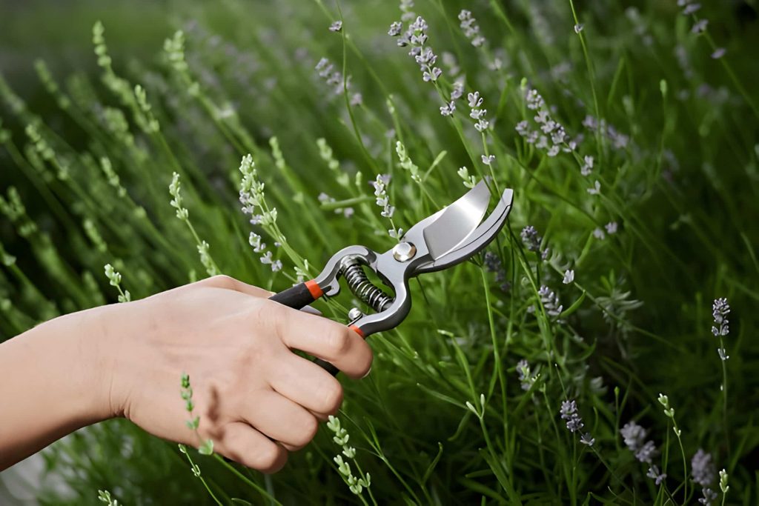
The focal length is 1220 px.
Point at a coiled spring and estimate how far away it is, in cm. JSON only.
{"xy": [365, 287], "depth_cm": 60.0}
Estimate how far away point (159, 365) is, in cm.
56.9
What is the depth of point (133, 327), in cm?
57.9
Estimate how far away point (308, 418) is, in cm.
55.5
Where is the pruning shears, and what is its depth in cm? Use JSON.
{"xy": [404, 262], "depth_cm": 61.2}
